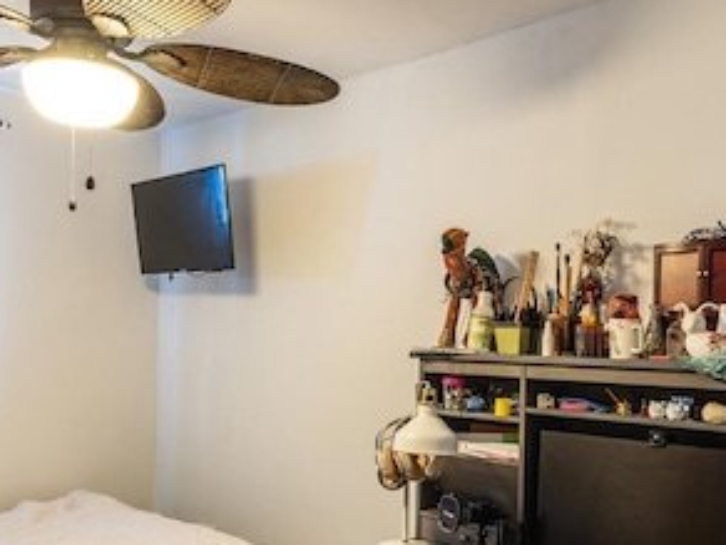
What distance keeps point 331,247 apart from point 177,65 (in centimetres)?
137

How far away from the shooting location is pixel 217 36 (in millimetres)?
2837

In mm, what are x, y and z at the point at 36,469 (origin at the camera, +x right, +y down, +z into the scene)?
(-1511, 910, 3506)

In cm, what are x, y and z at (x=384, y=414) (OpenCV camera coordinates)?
(8, 55, 298)

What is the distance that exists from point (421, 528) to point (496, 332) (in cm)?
72

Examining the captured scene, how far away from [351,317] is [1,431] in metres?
1.67

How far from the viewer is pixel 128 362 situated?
12.7ft

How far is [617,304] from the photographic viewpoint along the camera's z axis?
89.8 inches

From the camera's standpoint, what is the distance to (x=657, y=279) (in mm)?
2218

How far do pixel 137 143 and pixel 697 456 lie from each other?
3003mm

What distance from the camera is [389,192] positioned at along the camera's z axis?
3.06 meters

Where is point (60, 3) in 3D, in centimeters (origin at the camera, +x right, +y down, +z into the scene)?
(-68, -60, 178)

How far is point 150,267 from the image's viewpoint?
12.1 feet

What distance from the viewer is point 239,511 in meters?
3.50

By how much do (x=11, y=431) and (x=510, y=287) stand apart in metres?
2.31

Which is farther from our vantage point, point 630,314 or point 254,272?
point 254,272

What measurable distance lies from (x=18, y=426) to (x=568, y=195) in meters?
2.57

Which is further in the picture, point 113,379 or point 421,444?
point 113,379

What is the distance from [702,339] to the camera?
6.60 feet

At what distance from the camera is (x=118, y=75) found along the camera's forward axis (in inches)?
72.0

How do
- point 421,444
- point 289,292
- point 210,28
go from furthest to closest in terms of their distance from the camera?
point 289,292
point 210,28
point 421,444

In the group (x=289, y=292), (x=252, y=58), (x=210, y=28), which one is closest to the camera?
(x=252, y=58)

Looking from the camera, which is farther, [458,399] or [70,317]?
[70,317]
